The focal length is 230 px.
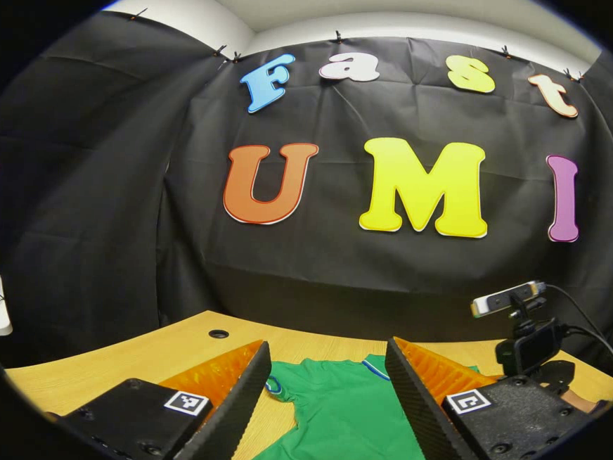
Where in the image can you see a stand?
(524, 323)

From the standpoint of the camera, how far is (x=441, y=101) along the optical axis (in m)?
0.516

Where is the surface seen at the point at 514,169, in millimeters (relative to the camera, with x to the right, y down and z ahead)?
(573, -210, 401)

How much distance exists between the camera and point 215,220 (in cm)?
67.3

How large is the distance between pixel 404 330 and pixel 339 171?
525 mm

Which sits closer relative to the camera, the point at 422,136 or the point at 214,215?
the point at 422,136

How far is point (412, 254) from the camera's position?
49.7 cm

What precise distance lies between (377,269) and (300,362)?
1.010ft

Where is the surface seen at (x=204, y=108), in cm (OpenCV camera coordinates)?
(-43.6, -55.8, 71.8)

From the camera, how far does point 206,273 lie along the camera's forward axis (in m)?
0.654

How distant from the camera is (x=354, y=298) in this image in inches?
20.70

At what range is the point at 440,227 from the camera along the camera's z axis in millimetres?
481

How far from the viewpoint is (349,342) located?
49.9cm

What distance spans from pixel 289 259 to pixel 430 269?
366 millimetres

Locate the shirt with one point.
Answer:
[339, 413]

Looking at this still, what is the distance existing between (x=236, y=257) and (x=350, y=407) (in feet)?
1.715

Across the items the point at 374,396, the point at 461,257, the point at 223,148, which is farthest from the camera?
the point at 223,148

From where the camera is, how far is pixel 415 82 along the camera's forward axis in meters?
0.552
